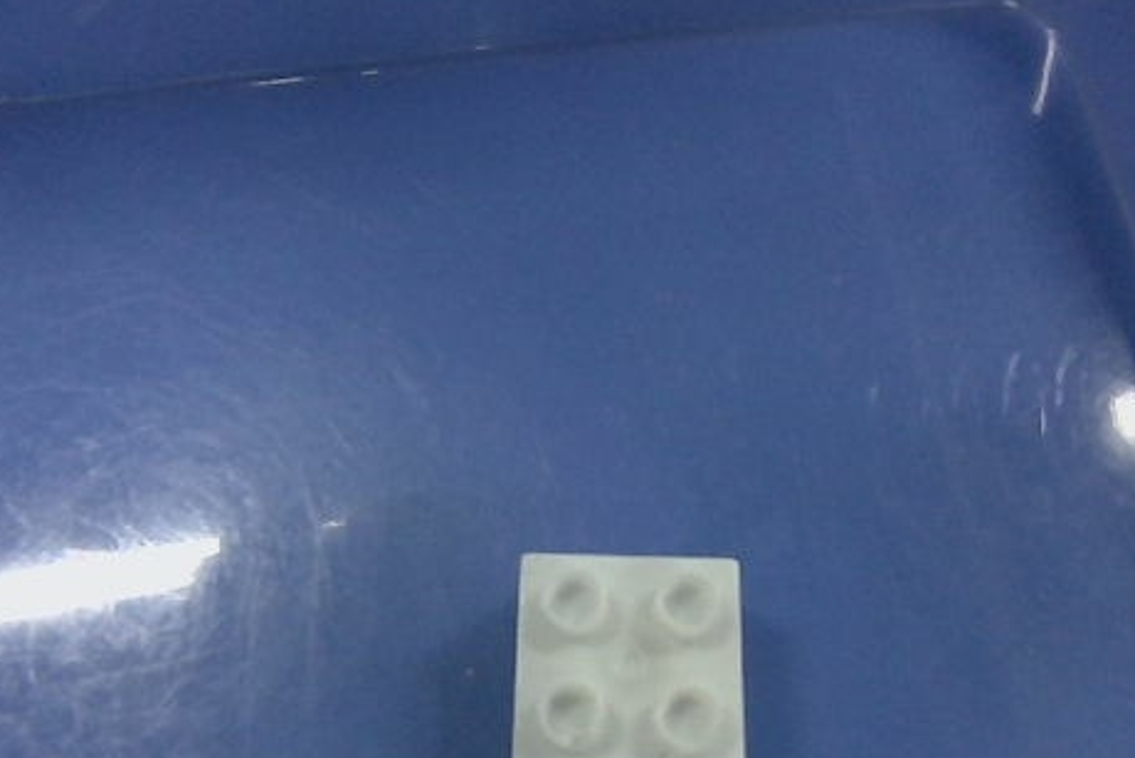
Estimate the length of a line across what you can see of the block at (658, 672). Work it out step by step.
Physical size ≈ 3.2 cm
Opposite edges: (516, 672), (741, 672)
Size in pixels = 741 - 516 = 225 px
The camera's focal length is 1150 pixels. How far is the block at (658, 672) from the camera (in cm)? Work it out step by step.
Depth = focal length · physical size / size in pixels = 1150 · 3.2 / 225 = 16.4 cm
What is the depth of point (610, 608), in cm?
16.4
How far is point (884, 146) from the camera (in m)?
0.22
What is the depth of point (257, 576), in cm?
18.6
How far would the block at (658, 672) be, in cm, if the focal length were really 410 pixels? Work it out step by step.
Depth = focal length · physical size / size in pixels = 410 · 3.2 / 225 = 5.8 cm
